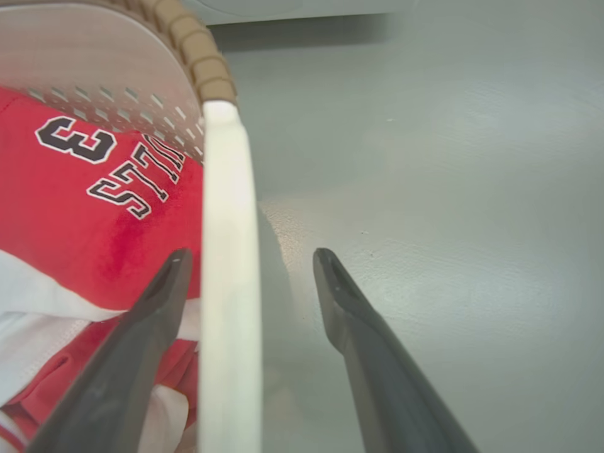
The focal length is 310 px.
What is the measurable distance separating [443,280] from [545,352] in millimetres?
70

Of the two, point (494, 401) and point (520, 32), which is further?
point (520, 32)

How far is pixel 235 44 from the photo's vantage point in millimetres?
233

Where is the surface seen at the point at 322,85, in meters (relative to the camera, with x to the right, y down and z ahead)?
(0.013, -0.098, 0.227)

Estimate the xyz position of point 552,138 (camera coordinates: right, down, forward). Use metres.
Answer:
(0.158, -0.055, 0.217)

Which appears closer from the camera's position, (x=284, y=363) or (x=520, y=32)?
(x=284, y=363)

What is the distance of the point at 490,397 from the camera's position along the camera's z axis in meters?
0.186

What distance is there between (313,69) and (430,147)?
0.316ft

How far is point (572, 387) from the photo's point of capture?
0.186 meters

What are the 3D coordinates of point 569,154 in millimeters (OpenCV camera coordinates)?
(167, -45, 215)

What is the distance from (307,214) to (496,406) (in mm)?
160

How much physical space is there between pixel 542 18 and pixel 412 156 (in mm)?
135

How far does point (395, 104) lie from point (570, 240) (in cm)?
13.6

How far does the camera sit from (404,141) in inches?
8.59

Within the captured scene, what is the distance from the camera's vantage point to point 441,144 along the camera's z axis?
21.7cm

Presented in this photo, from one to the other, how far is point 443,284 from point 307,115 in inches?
5.57

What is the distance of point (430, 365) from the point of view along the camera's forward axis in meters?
0.189

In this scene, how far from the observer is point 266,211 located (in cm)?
21.0

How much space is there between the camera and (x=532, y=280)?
199 millimetres

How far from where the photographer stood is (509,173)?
0.698 feet
